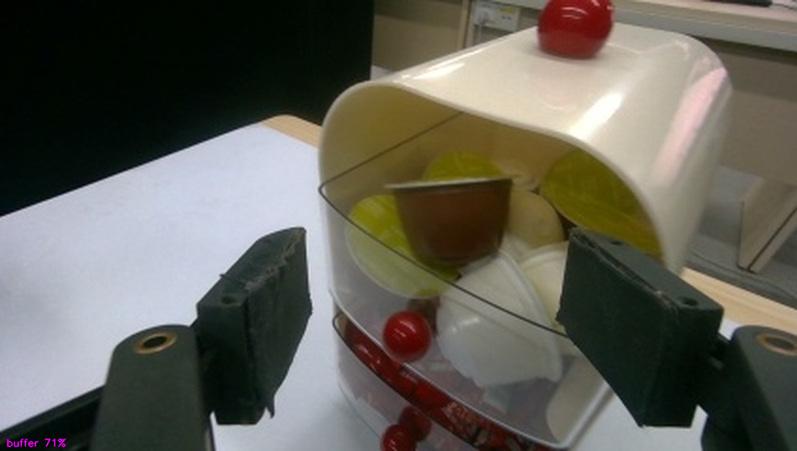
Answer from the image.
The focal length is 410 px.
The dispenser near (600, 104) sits 11.6cm from the camera.
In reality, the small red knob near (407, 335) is 1.6cm wide.
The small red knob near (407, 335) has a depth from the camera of 13.4cm.
